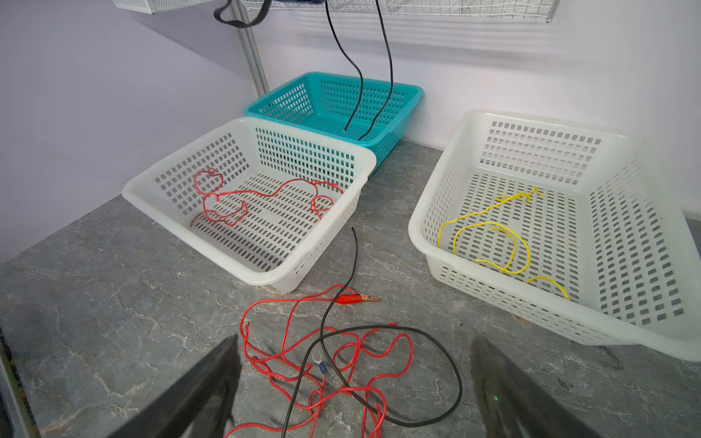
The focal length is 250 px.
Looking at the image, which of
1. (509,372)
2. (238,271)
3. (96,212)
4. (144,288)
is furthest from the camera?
(96,212)

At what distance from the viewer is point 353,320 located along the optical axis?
32.8 cm

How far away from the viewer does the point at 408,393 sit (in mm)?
271

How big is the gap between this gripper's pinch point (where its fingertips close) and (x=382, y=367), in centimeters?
23.3

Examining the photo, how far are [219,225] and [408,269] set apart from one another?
1.147 feet

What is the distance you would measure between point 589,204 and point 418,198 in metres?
0.274

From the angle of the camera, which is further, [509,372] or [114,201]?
[114,201]

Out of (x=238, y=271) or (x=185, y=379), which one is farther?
(x=238, y=271)

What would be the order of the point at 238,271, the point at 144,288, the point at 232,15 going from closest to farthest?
the point at 238,271 < the point at 144,288 < the point at 232,15

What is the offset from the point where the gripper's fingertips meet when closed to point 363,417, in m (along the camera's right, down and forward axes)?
(0.011, 0.153, 0.163)

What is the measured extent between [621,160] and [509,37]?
26.0cm

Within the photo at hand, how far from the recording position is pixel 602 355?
279 millimetres

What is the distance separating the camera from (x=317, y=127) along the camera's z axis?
68.5cm

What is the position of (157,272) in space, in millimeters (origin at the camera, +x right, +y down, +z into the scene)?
(-326, 96, 406)

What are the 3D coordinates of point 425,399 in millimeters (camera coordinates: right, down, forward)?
(77, 192, 266)

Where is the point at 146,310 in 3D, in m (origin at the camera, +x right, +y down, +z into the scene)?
(-0.307, 0.138, 0.362)

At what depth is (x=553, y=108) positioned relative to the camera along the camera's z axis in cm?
44.9

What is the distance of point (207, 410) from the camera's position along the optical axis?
79 mm

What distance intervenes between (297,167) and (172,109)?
429 millimetres

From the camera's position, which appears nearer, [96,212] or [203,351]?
[203,351]

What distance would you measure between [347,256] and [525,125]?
38.1 centimetres

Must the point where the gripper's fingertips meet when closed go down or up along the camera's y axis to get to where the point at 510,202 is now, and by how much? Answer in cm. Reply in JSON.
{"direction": "up", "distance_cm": 6.4}

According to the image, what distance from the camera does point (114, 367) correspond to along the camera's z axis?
31.2cm

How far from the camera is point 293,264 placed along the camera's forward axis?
0.884 ft

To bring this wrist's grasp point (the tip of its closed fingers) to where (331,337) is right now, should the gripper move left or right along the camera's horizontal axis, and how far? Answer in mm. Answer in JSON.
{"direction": "left", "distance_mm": 28}

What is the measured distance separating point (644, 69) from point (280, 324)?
631mm

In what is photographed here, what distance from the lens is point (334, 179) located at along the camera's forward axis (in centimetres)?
46.1
